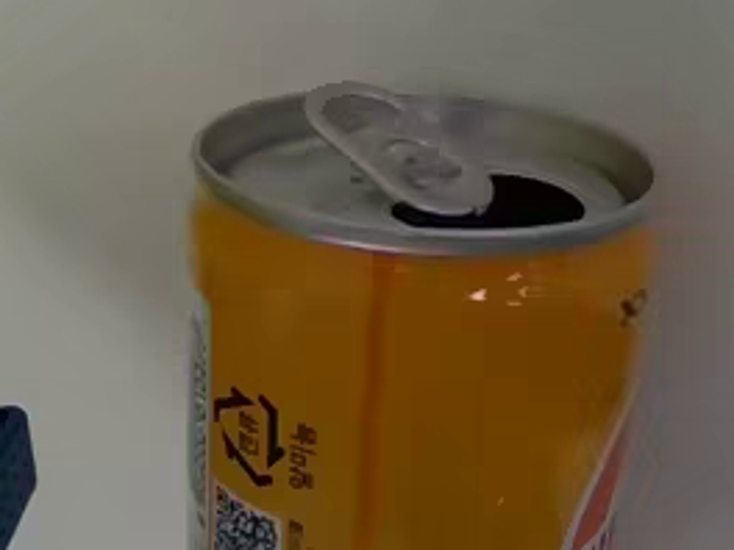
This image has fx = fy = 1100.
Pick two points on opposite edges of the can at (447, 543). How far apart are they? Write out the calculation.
Real size ~ 4.6 cm
Edges: (194, 540), (611, 545)
Size in pixels = sqrt((611 - 194)**2 + (545 - 540)**2) = 417 px
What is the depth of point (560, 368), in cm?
10.6
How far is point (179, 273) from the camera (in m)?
0.176
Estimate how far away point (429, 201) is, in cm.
11.4
